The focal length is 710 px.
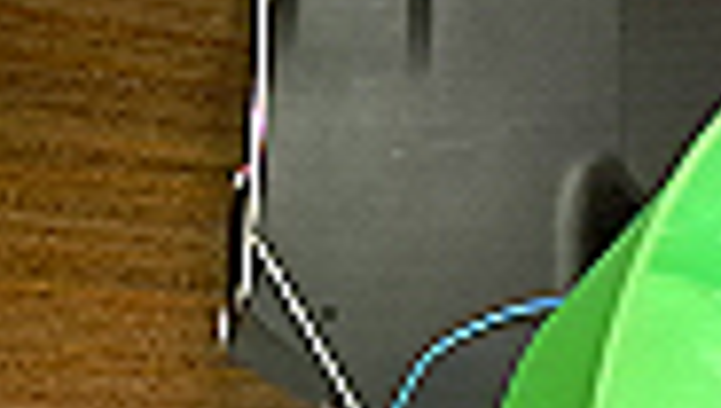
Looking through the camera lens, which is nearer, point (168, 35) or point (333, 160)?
point (333, 160)

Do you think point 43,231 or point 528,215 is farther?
point 43,231

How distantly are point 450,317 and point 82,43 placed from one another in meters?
0.478

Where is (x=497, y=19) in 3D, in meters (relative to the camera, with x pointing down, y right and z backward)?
(-0.116, 0.087, -0.451)

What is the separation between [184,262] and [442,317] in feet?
1.178

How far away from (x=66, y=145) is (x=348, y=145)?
0.381m

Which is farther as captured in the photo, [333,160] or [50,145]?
[50,145]

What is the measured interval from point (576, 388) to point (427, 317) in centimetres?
27.3

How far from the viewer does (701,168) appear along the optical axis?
0.155 metres

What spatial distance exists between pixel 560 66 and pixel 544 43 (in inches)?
0.71

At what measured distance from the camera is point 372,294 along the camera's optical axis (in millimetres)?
408

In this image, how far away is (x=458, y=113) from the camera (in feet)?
1.435

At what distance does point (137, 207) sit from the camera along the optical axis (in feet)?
2.295

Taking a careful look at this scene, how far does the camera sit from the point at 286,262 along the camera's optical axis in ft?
1.336

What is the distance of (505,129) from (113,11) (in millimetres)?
419

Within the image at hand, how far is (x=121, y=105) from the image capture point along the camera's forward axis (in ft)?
2.329

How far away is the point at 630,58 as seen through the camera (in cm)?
49.8

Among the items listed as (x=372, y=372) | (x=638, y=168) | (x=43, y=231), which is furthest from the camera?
(x=43, y=231)

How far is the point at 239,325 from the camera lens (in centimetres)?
41.6

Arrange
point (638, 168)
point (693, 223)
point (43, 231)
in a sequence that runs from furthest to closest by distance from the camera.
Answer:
1. point (43, 231)
2. point (638, 168)
3. point (693, 223)

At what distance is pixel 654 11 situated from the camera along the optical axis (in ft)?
1.671

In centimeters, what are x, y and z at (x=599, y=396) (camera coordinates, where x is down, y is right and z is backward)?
(3.5, 4.4, -12.6)

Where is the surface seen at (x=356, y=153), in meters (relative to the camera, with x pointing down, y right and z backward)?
(-0.030, -0.002, -0.427)
